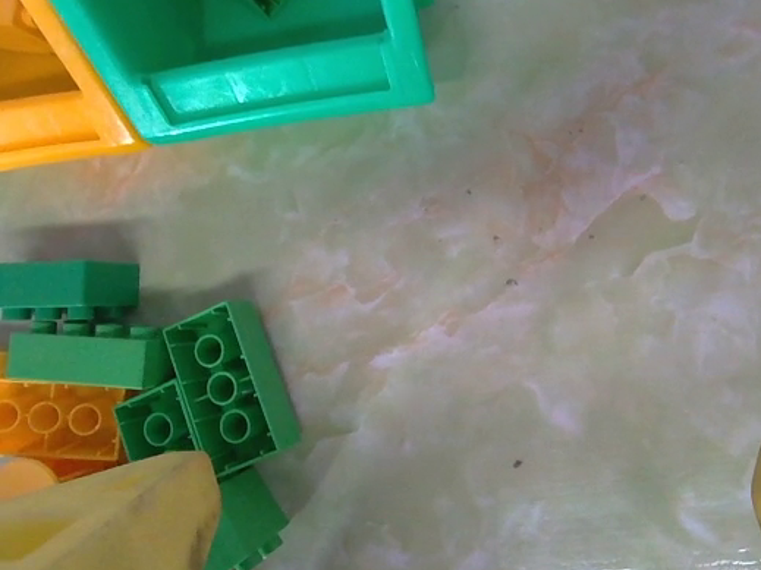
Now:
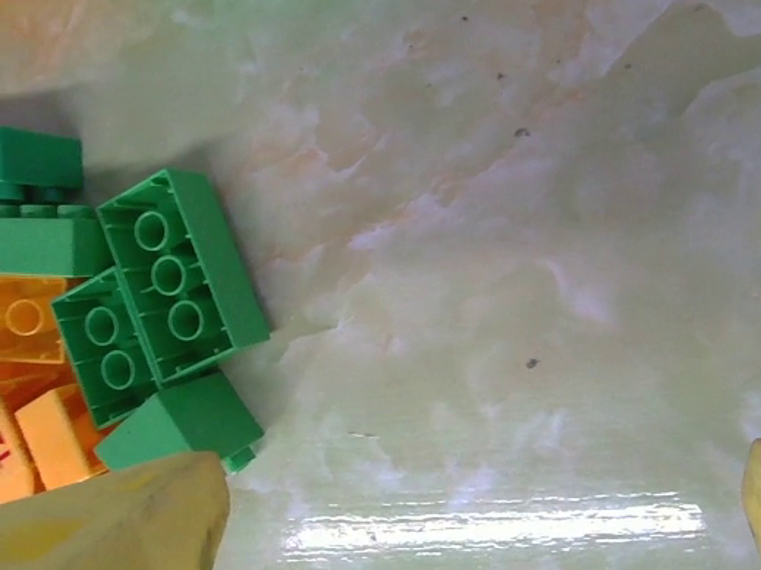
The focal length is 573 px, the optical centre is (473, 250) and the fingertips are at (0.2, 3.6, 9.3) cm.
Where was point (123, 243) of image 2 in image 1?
[183, 360]
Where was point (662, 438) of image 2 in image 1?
[618, 525]
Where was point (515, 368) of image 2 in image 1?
[503, 467]
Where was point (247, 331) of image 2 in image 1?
[285, 435]
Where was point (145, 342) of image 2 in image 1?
[198, 444]
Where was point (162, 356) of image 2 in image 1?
[212, 456]
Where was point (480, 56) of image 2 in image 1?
[480, 221]
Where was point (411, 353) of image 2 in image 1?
[419, 454]
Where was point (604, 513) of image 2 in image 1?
out of view
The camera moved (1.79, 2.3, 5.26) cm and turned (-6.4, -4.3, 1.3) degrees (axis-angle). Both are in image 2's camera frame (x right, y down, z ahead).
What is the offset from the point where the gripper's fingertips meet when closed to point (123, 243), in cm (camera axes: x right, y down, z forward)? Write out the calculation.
Same point in image 1: (183, 360)
Lens distortion: small
Corrected for the turn = (183, 360) rotated by (6.4, 4.3, -1.3) degrees = (241, 298)
Disparity in x = 241 - 123 = 118 px
Pixels from centre = 241 - 473 = -232 px
Depth = (focal length · move right - pixels from centre · move ahead) / disparity = (573 · 1.79 - (-232) · 5.26) / 118 = (1025.67 - (-1220.32)) / 118 = 2245.99 / 118 = 19.0 cm
Right of the camera = (x - centre x) · depth / focal length = (123 - 473) · 19.0 / 573 = -11.6 cm
Down from the camera = (y - centre y) · depth / focal length = (243 - 250) · 19.0 / 573 = -0.2 cm
From the fingertips = (right, down, depth) - fingertips = (-11.6, -0.2, 19.0) - (0.2, 3.6, 9.3) = (-11.8, -3.8, 9.7) cm
Would the fingertips close on that exact spot? no
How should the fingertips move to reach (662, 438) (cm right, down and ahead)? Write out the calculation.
Same point in image 1: (618, 525)
Lens distortion: small, but the parallax is too slight for a reliable depth
Depth by eye ≈ 17.0 cm
Right of the camera = (x - centre x) · depth / focal length = (662 - 473) · 17.0 / 573 = 5.6 cm
Down from the camera = (y - centre y) · depth / focal length = (438 - 250) · 17.0 / 573 = 5.6 cm
From the fingertips = (right, down, depth) - fingertips = (5.6, 5.6, 17.0) - (0.2, 3.6, 9.3) = (5.4, 2.0, 7.7) cm
Would the fingertips close on that exact spot? no
